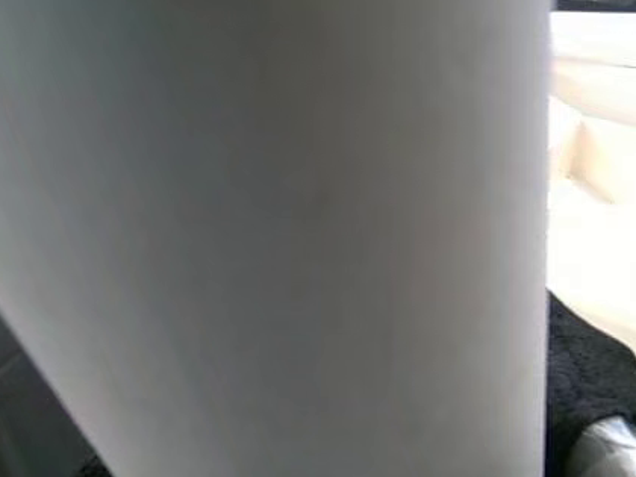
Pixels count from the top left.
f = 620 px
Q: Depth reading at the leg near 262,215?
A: The depth is 4.5 centimeters.
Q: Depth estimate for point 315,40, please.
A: 4.0 centimeters or so.
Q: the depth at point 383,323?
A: Its depth is about 5.2 centimeters.
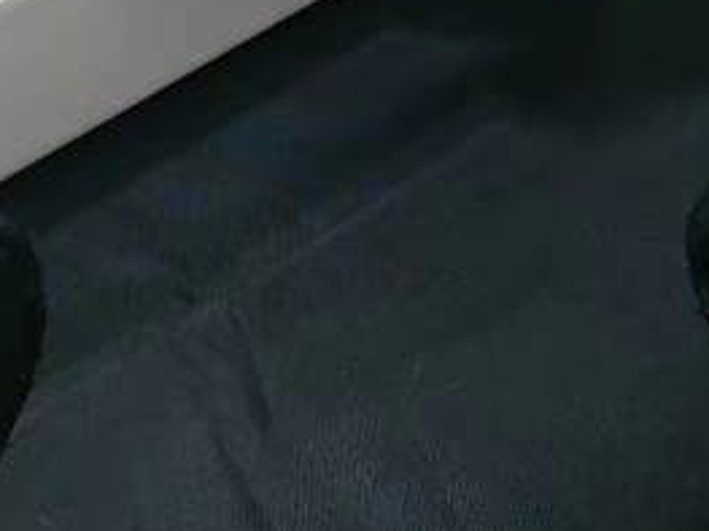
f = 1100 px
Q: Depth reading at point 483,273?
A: The depth is 19.5 centimeters.
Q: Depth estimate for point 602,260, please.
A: 19.5 centimeters or so.
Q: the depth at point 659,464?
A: Its depth is about 17.3 centimeters.
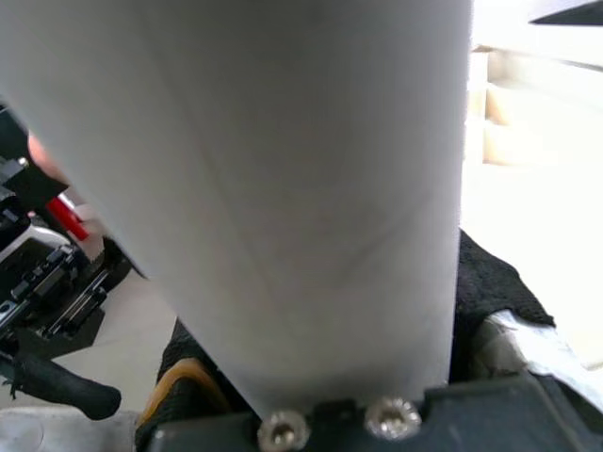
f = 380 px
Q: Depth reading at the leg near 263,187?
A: The depth is 4.3 centimeters.
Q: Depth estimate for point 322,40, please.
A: 3.7 centimeters or so.
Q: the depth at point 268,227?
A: Its depth is about 4.7 centimeters.
